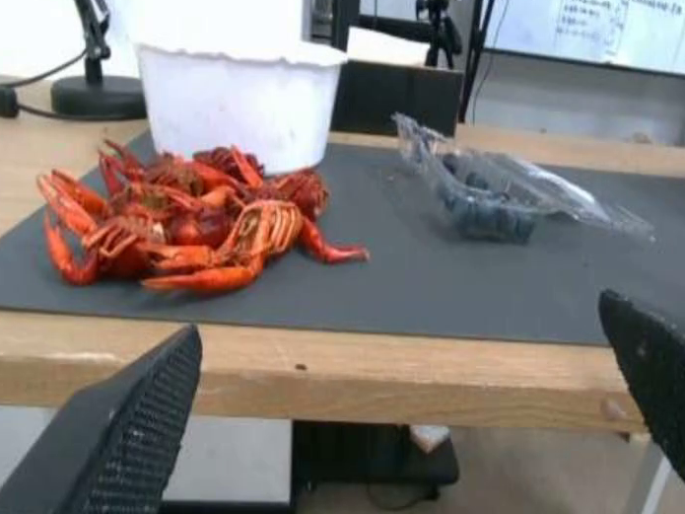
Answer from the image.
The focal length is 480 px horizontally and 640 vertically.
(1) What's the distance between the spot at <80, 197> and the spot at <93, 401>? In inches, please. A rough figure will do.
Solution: approximately 12 inches
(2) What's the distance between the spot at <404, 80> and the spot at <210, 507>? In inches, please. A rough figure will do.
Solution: approximately 34 inches
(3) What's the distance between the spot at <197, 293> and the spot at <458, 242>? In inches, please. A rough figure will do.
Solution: approximately 8 inches
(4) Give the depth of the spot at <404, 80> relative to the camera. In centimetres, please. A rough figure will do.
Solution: approximately 70 centimetres
